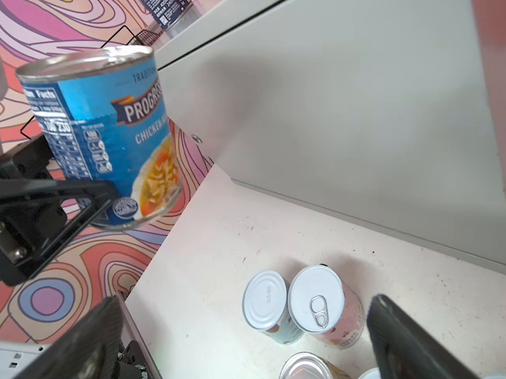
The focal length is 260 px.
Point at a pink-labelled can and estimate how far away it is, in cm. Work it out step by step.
Pixel: (326, 308)
Opposite edges: (304, 330), (348, 286)
Size in pixels = √((348 − 304)² + (330 − 286)²) = 62 px
Real size ≈ 7.1 cm
Distance from the camera = focal length × real size / size in pixels = 260 × 7.1 / 62 = 29.8 cm
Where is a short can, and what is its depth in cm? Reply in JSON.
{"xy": [93, 94], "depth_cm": 15.6}
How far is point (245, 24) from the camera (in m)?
0.21
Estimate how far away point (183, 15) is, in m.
0.47
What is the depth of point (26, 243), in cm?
17.6
